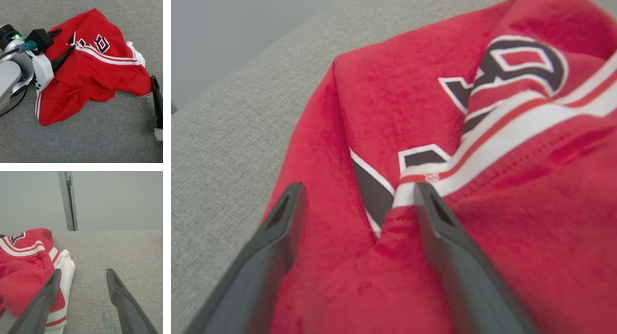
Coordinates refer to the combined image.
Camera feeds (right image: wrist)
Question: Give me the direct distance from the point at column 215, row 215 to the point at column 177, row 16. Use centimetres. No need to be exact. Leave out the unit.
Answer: 44

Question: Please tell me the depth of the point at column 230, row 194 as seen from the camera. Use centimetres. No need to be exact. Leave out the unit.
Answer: 13

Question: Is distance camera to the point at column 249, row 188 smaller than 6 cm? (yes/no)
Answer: No

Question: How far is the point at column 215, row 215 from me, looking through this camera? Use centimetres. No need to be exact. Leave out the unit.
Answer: 13

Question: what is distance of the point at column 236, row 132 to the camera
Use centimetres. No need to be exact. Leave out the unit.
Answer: 16

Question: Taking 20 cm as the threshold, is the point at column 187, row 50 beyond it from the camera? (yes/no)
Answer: Yes

